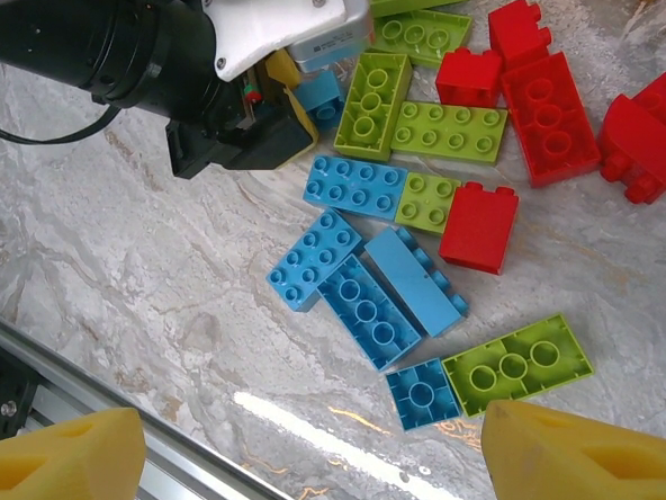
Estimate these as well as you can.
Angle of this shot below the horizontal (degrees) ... 66
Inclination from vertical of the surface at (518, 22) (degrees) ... 88
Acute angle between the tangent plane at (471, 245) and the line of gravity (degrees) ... 90
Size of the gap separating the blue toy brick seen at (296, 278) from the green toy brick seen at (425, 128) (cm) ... 5.2
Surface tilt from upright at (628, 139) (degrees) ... 85
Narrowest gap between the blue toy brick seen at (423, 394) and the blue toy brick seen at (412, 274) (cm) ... 1.4
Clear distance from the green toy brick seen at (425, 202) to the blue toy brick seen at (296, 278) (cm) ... 2.3
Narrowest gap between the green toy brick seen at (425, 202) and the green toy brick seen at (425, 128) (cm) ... 1.3
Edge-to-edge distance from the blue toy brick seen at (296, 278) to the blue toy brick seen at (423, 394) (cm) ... 6.4
